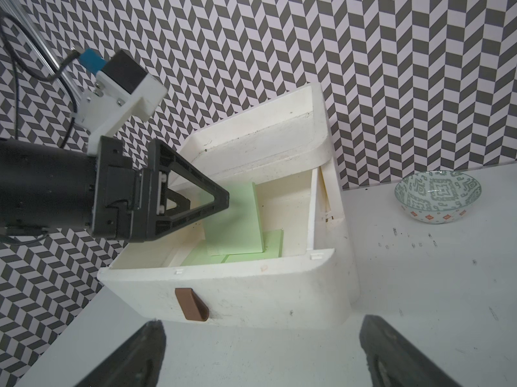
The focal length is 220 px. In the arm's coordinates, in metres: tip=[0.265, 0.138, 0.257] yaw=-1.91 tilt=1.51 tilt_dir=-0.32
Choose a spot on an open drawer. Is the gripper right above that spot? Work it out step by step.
Open drawer: at (258, 284)
Where the gripper would land: below the picture
Error right in the picture ≈ -0.010 m
Error up in the picture ≈ 0.057 m
Picture right, in the arm's axes = (cos(yaw), sin(yaw)) = (cos(-1.91), sin(-1.91)) = (-0.333, -0.943)
Picture up, in the arm's axes = (-sin(yaw), cos(yaw)) = (0.943, -0.333)
Move = error right × picture right + error up × picture up = -0.010 × (-0.333, -0.943) + 0.057 × (0.943, -0.333) = (0.057, -0.010) m
New position = tip + move = (0.265, 0.138) + (0.057, -0.010) = (0.322, 0.128) m
Length of the move = √(0.057² + (-0.010)²) = 0.058 m
Lined up (within 0.02 m)? 0.058 ≥ 0.02, so no
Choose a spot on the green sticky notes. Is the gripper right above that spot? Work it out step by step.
Green sticky notes: at (234, 224)
Where the gripper would land: below the picture
Error right in the picture ≈ -0.041 m
Error up in the picture ≈ 0.164 m
Picture right, in the arm's axes = (cos(yaw), sin(yaw)) = (cos(-1.91), sin(-1.91)) = (-0.333, -0.943)
Picture up, in the arm's axes = (-sin(yaw), cos(yaw)) = (0.943, -0.333)
Move = error right × picture right + error up × picture up = -0.041 × (-0.333, -0.943) + 0.164 × (0.943, -0.333) = (0.168, -0.016) m
New position = tip + move = (0.265, 0.138) + (0.168, -0.016) = (0.433, 0.122) m
Length of the move = √(0.168² + (-0.016)²) = 0.169 m
Lined up (within 0.02 m)? 0.169 ≥ 0.02, so no
